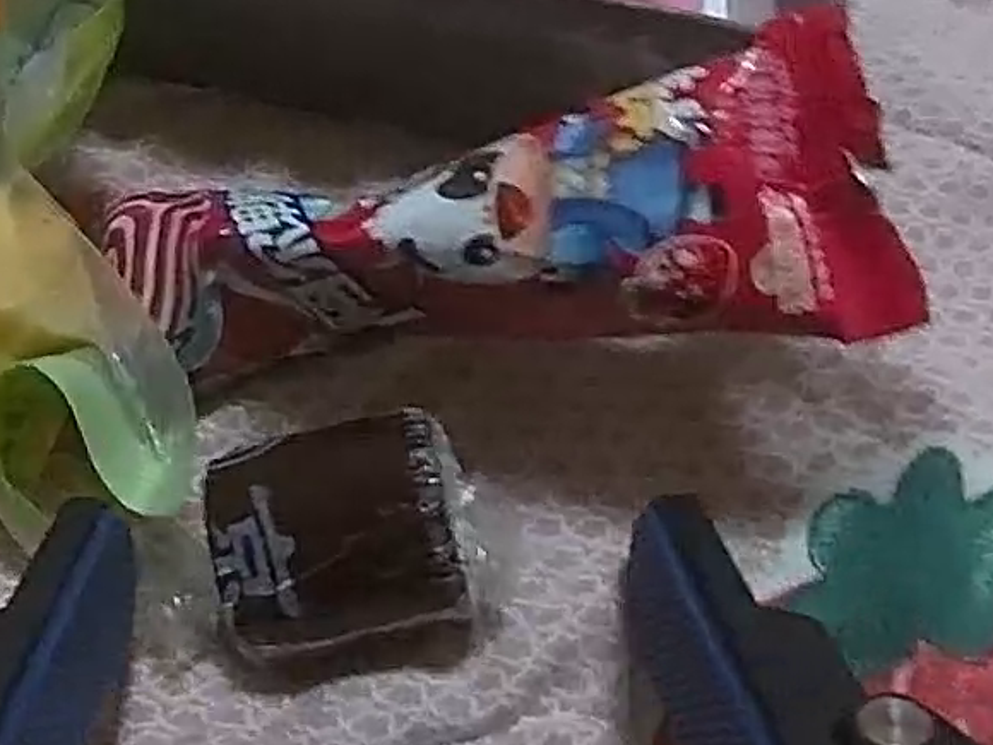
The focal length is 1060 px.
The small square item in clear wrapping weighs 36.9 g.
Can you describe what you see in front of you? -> A red packet with a cartoon panda face lies on a pale patterned surface, with a dark brown square item in clear wrapping below it. Translucent yellow-green material is at the left, and a green flower-like shape with something pinkish-red is at the lower right. My gripper's dark blue and black jaws reach in from the bottom.
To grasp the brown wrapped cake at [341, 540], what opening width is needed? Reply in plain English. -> Somewhere near 0.028 m.
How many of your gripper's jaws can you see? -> I can see two of my gripper's jaws.
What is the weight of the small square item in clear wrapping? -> 36.9 g
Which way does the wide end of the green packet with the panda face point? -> The packet with the panda face is red, not green, and its wide end points to the right.
